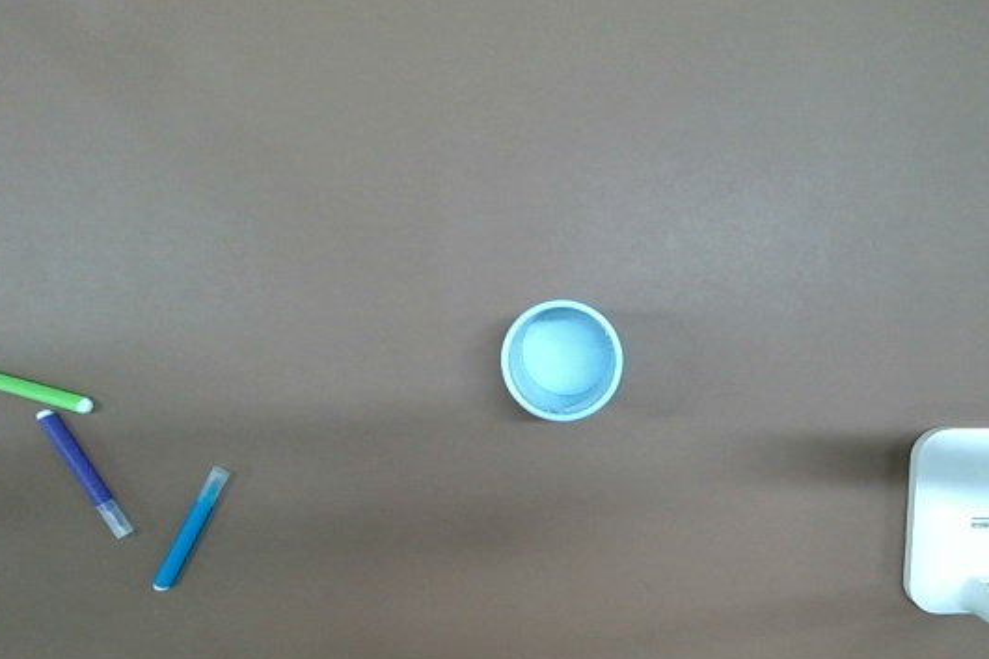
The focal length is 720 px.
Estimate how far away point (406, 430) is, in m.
0.644
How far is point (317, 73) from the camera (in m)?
0.596
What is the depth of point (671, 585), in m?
0.661
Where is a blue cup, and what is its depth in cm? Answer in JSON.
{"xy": [563, 356], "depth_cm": 62.0}
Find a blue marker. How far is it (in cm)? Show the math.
Position in the image: (190, 527)
Edges: (158, 591), (223, 470)
Size in the image = sqrt((223 - 158)^2 + (591 - 470)^2) = 137 px
True size: about 13.1 cm
Depth = focal length * true size / size in the image = 720 * 13.1 / 137 = 68.8 cm
